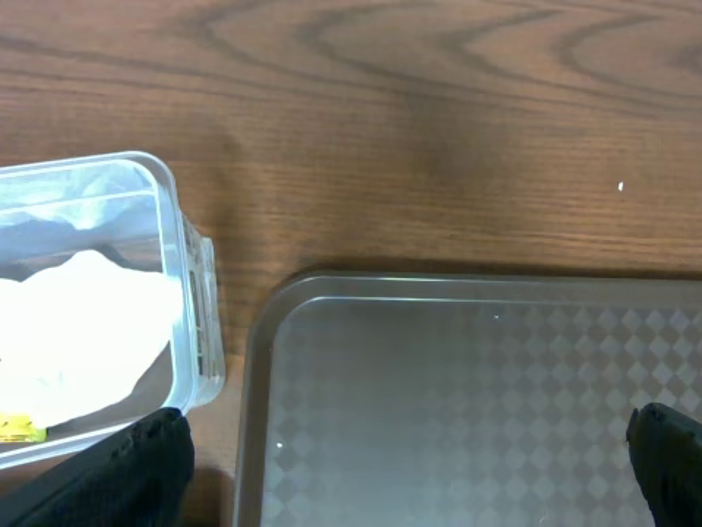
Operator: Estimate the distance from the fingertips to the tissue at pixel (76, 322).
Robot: 27.5 centimetres
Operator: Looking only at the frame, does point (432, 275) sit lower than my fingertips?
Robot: no
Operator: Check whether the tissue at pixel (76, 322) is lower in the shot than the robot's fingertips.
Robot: no
